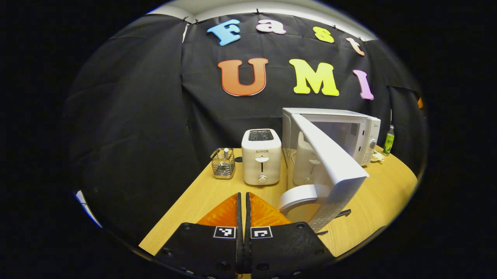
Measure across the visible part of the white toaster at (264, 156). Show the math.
Physical size ~ 11.1 cm
Endpoints: (242, 157), (280, 156)
Size in pixels = sqrt((280 - 242)**2 + (157 - 156)**2) = 38 px
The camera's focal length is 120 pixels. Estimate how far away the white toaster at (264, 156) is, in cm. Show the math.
Distance from the camera = focal length * physical size / size in pixels = 120 * 11.1 / 38 = 35.1 cm
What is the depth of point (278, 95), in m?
0.66
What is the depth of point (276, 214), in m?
0.09
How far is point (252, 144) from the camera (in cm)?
35.1
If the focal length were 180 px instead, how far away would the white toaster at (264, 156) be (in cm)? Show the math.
Distance from the camera = focal length * physical size / size in pixels = 180 * 11.1 / 38 = 52.6 cm
